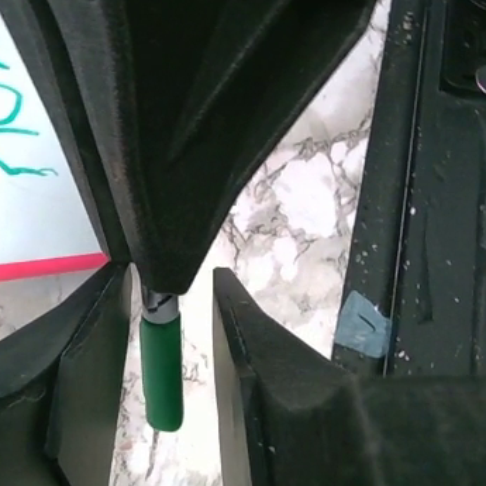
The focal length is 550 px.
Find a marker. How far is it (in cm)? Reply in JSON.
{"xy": [161, 319], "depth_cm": 14.1}
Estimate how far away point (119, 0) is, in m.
0.081
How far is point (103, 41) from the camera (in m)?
0.086
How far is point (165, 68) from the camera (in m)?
0.102
